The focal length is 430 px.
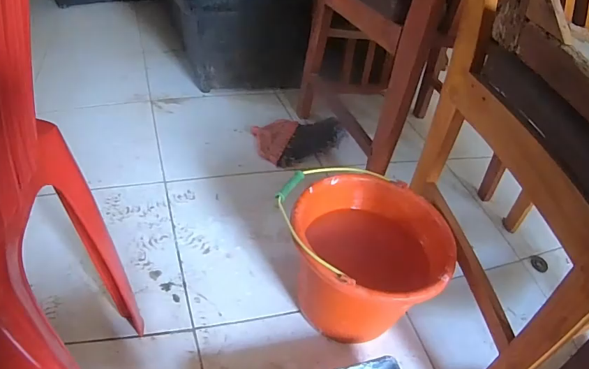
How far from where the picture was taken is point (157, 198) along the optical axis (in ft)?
3.003

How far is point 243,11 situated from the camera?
3.727 ft

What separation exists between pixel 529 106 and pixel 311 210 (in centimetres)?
36.8

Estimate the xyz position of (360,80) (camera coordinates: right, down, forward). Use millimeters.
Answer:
(229, -350, 1419)

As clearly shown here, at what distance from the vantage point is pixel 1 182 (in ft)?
0.792

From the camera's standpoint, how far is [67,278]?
0.696 m

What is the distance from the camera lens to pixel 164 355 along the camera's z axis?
2.083ft

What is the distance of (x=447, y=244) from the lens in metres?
0.687

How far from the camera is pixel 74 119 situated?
3.672 feet

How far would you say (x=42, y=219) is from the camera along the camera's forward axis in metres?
0.790

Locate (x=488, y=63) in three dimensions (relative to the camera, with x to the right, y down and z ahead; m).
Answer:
(0.306, -0.188, 0.604)

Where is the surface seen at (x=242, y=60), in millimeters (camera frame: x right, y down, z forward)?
(-147, -369, 1243)

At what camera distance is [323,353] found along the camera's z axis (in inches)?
27.61

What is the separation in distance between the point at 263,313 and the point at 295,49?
816mm

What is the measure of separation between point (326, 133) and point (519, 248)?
23.72 inches

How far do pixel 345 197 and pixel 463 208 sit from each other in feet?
1.808
